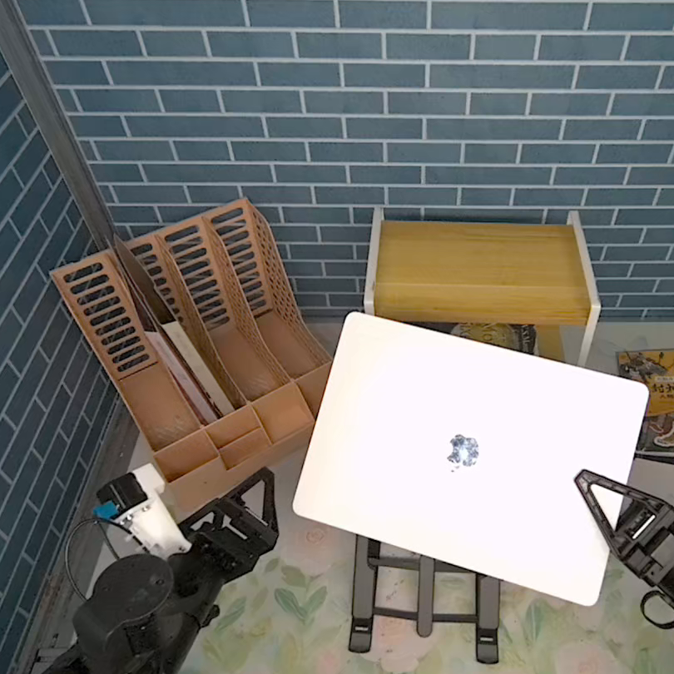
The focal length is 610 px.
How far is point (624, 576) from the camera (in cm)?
90.3
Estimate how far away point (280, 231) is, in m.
1.10
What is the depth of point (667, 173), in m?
1.03
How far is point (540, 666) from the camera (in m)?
0.82
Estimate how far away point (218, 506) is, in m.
0.57
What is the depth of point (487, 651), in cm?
83.4
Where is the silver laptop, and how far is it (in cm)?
(467, 454), 58.9 cm
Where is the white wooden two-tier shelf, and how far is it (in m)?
(532, 284), 0.824 m
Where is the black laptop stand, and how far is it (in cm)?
(369, 557), 85.6 cm
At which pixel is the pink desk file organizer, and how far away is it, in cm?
(212, 350), 102.3 cm
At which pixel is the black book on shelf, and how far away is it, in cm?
(506, 334), 97.1 cm
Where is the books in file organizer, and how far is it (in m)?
(206, 403), 0.938 m
